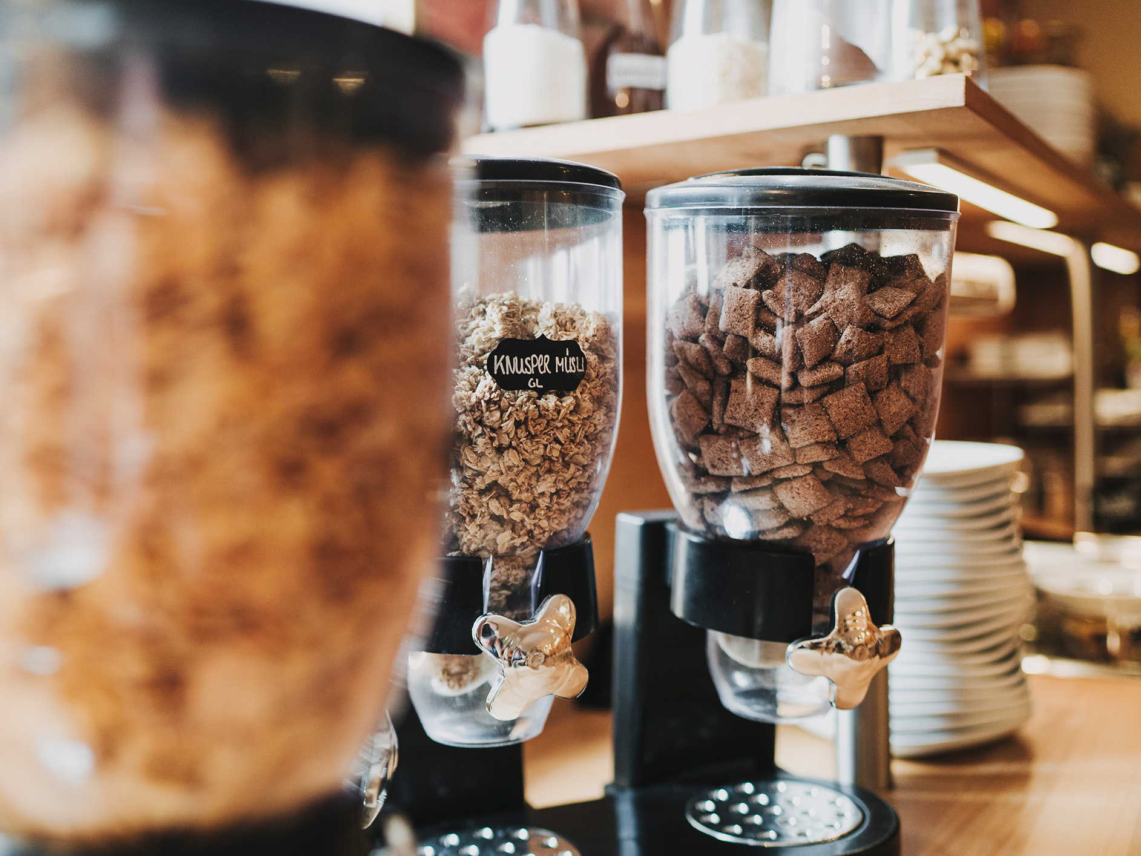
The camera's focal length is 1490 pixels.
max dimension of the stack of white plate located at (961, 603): 232mm
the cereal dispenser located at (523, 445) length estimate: 302mm
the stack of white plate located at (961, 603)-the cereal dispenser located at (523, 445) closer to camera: the cereal dispenser
